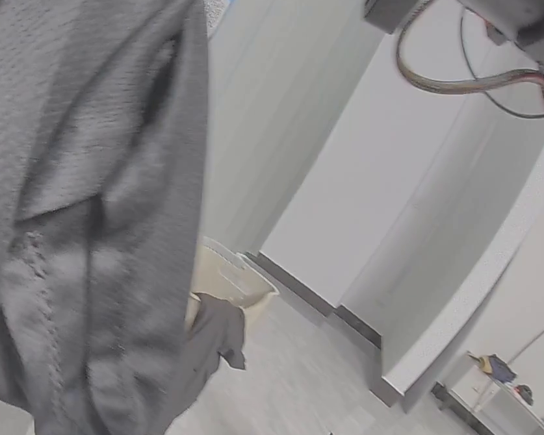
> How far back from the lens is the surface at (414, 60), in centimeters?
Depth: 244.8 centimeters.
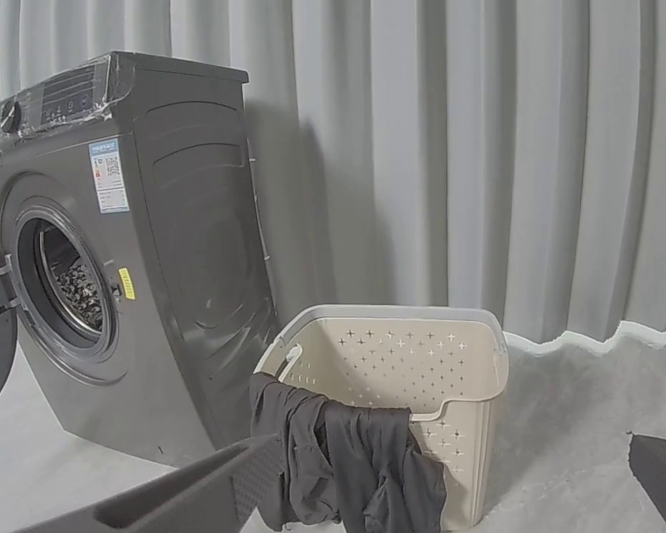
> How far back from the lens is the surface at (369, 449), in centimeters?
Depth: 49.8 centimeters.
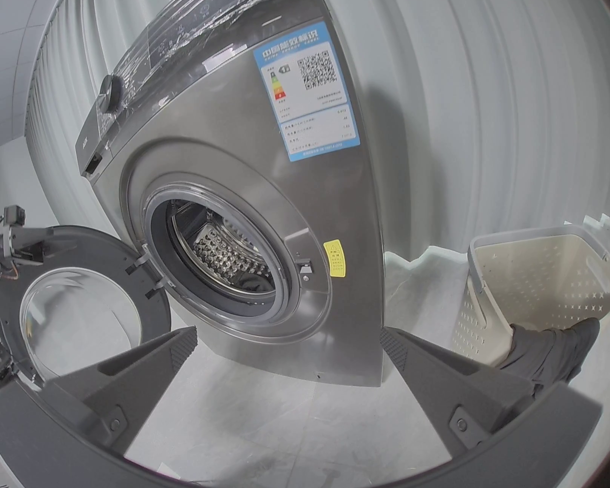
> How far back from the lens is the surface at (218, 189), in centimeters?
Depth: 23.0 centimeters.
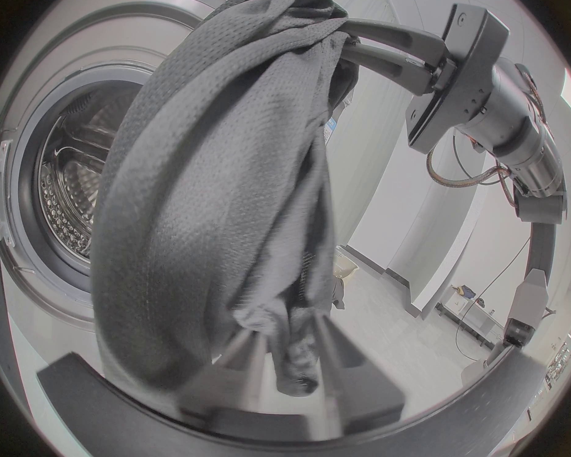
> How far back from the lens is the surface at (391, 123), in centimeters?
Depth: 154.6 centimeters.
